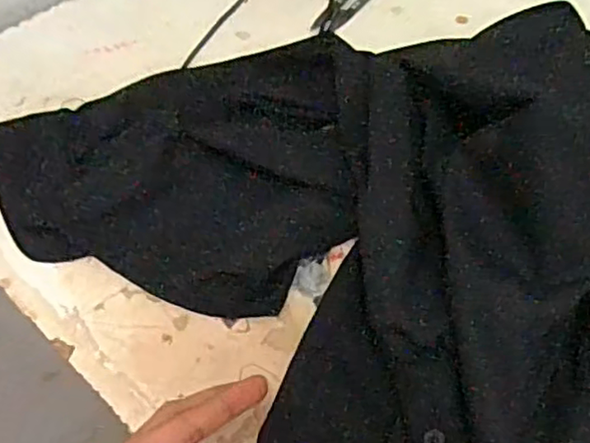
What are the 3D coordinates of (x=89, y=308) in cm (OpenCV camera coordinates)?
(-12.7, 5.7, 42.5)

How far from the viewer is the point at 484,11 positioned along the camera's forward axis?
57.9 centimetres

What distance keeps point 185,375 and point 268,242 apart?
102mm

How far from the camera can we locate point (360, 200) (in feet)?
1.39

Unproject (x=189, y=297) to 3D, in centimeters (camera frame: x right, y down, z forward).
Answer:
(-6.5, 5.0, 42.1)

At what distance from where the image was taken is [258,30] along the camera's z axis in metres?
0.58

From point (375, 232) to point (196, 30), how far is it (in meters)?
0.27

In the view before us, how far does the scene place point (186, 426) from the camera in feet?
1.05

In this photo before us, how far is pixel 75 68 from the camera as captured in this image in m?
0.56

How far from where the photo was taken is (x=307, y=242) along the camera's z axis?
43.5 cm

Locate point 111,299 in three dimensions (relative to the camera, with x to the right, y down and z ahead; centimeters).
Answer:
(-11.4, 5.2, 42.9)

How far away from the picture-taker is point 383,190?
0.42 metres

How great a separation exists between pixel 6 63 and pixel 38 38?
0.111 ft

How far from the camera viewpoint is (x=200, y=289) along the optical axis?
423 mm

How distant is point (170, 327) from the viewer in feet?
1.35
